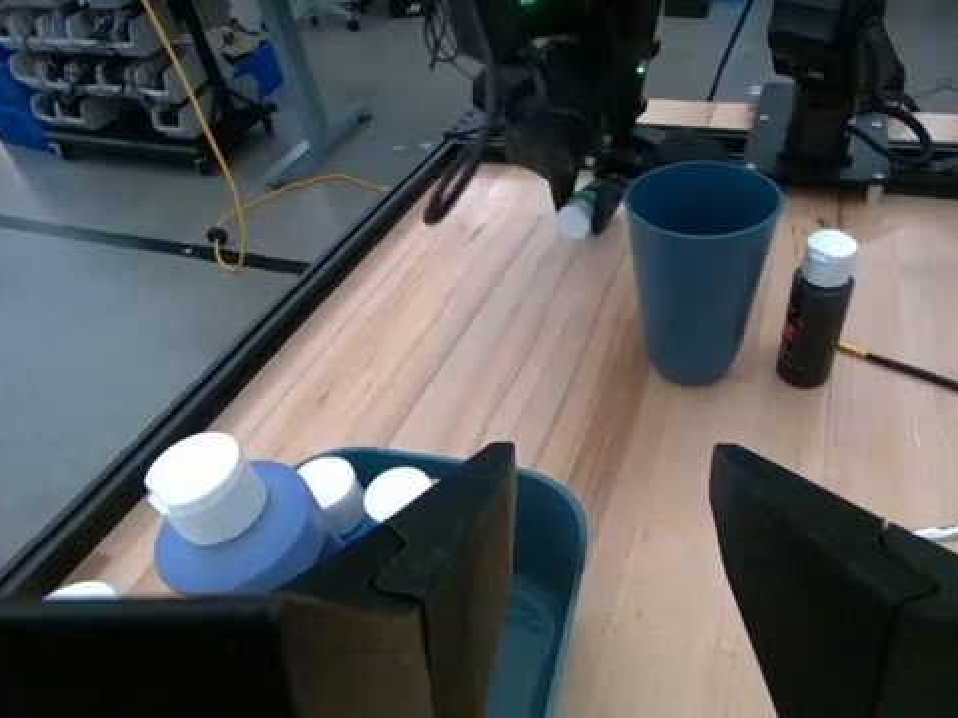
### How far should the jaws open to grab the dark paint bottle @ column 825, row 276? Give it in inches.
1.3 in

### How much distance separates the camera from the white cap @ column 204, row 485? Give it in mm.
182 mm

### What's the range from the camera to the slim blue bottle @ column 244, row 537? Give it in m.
0.195 m

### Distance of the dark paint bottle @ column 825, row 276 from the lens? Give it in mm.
357 mm

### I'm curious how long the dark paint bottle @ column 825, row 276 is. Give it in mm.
100 mm

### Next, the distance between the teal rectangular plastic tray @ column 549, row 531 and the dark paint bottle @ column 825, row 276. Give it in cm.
20.8 cm

